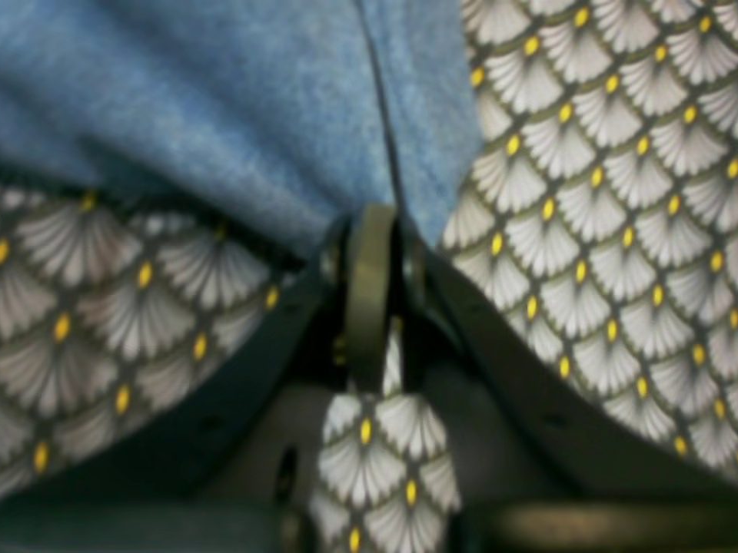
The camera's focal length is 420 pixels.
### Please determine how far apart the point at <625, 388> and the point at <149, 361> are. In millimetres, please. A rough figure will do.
182 millimetres

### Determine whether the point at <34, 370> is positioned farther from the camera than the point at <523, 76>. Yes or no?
no

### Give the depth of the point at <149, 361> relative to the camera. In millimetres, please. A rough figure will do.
135 millimetres

